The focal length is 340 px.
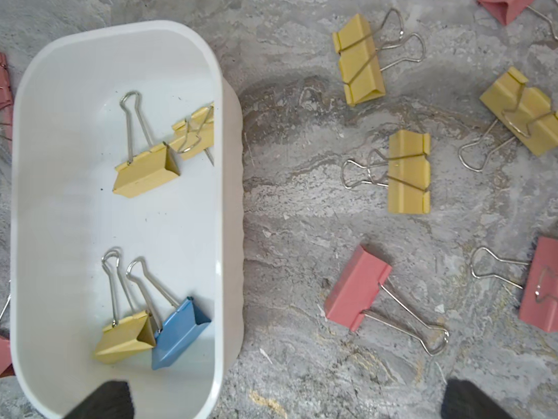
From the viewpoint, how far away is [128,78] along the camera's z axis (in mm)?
286

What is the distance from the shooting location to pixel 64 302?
11.06 inches

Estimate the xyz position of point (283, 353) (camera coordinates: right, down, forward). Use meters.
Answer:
(0.004, 0.101, 0.263)

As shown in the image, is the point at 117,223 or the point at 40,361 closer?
the point at 40,361

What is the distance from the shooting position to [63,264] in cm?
28.1

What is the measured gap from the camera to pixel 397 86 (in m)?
0.241

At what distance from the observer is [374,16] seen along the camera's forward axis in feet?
0.806

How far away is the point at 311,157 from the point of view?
10.15 inches

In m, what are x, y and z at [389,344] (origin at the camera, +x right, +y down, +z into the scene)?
(0.078, 0.089, 0.242)

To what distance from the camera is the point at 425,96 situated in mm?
236

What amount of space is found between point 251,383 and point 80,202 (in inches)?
7.81

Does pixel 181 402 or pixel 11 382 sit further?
pixel 11 382

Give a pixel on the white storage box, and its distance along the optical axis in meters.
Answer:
[68,219], 0.287 meters

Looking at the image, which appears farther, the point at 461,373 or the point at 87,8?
the point at 87,8

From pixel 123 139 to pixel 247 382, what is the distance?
0.700 ft

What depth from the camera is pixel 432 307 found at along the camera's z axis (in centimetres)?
23.4

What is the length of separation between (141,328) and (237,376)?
82mm

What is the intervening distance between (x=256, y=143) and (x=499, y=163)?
0.172 m
